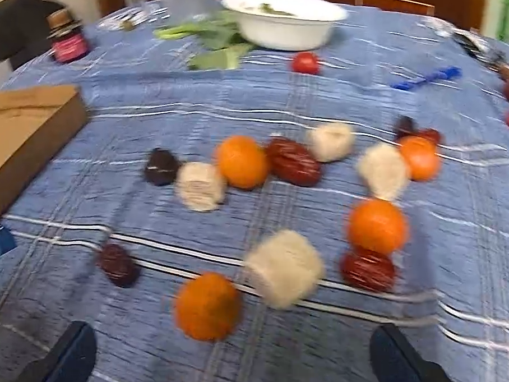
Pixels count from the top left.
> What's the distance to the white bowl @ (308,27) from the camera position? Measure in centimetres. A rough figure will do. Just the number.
33
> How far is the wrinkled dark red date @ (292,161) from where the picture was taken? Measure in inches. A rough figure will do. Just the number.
9
